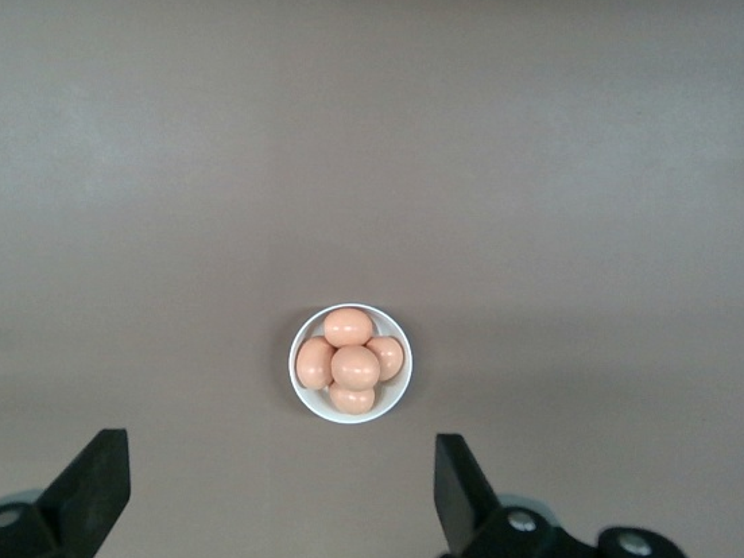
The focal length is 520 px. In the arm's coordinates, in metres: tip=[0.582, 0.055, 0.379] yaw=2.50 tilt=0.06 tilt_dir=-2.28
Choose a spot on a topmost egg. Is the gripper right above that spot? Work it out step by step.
Topmost egg: at (347, 326)
Where the gripper would land: (306, 290)
Gap right in the image ≈ 0.039 m
Gap up in the image ≈ -0.029 m
Image right, in the arm's axes = (cos(yaw), sin(yaw)) = (cos(2.50), sin(2.50)) = (-0.801, 0.598)
Image up, in the arm's axes = (-sin(yaw), cos(yaw)) = (-0.598, -0.801)
Move = gap right · image right + gap up · image up = 0.039 · (-0.801, 0.598) + (-0.029) · (-0.598, -0.801) = (-0.014, 0.047) m
New position = tip + move = (0.582, 0.055) + (-0.014, 0.047) = (0.568, 0.102) m
Distance to move = √((-0.014)² + 0.047²) = 0.049 m
Lined up (within 0.02 m)? 0.049 ≥ 0.02, so no
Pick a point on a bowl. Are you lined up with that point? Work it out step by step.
Bowl: at (388, 392)
Where the gripper would land: (306, 290)
Gap right in the image ≈ 0.081 m
Gap up in the image ≈ -0.099 m
Image right, in the arm's axes = (cos(yaw), sin(yaw)) = (cos(2.50), sin(2.50)) = (-0.801, 0.598)
Image up, in the arm's axes = (-sin(yaw), cos(yaw)) = (-0.598, -0.801)
Move = gap right · image right + gap up · image up = 0.081 · (-0.801, 0.598) + (-0.099) · (-0.598, -0.801) = (-0.006, 0.128) m
New position = tip + move = (0.582, 0.055) + (-0.006, 0.128) = (0.576, 0.183) m
Distance to move = √((-0.006)² + 0.128²) = 0.128 m
Lined up (within 0.02 m)? 0.128 ≥ 0.02, so no
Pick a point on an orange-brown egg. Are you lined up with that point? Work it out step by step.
Orange-brown egg: at (386, 347)
Where the gripper would land: (306, 290)
Gap right in the image ≈ 0.078 m
Gap up in the image ≈ -0.051 m
Image right, in the arm's axes = (cos(yaw), sin(yaw)) = (cos(2.50), sin(2.50)) = (-0.801, 0.598)
Image up, in the arm's axes = (-sin(yaw), cos(yaw)) = (-0.598, -0.801)
Move = gap right · image right + gap up · image up = 0.078 · (-0.801, 0.598) + (-0.051) · (-0.598, -0.801) = (-0.032, 0.087) m
New position = tip + move = (0.582, 0.055) + (-0.032, 0.087) = (0.550, 0.142) m
Distance to move = √((-0.032)² + 0.087²) = 0.093 m
Lined up (within 0.02 m)? 0.093 ≥ 0.02, so no
